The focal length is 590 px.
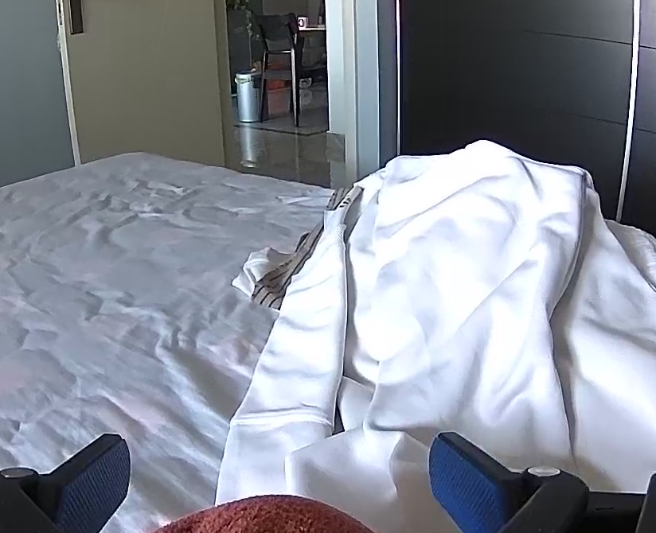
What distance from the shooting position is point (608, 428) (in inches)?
15.12

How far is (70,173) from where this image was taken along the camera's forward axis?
1398mm

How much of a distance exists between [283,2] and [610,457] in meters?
5.51

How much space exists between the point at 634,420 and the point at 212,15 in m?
2.52

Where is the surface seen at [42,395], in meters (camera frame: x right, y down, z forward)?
(-0.289, 0.130, 0.542)

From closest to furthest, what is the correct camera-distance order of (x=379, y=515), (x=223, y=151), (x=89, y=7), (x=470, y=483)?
1. (x=470, y=483)
2. (x=379, y=515)
3. (x=89, y=7)
4. (x=223, y=151)

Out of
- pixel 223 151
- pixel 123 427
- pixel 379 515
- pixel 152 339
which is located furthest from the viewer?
pixel 223 151

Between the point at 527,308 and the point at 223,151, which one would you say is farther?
the point at 223,151

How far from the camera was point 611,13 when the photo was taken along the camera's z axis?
1451 millimetres

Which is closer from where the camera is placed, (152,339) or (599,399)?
(599,399)

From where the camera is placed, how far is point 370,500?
35.4cm

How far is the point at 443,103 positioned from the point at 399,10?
371mm

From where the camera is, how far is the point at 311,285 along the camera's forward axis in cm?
59.0

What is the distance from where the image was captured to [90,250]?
886 millimetres

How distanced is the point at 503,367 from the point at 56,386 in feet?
1.42

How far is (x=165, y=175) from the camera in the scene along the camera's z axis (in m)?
1.31

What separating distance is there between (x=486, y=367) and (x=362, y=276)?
17.5 cm

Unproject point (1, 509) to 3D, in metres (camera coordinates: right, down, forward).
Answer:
(-0.051, 0.038, 0.077)

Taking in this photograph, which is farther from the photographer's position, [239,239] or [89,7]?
[89,7]

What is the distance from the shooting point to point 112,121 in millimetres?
2180

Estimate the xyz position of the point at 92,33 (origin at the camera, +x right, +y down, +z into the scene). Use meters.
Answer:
(-0.873, -0.898, 2.004)

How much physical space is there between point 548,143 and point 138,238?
1.34 metres

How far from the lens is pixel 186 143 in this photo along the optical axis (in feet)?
8.30
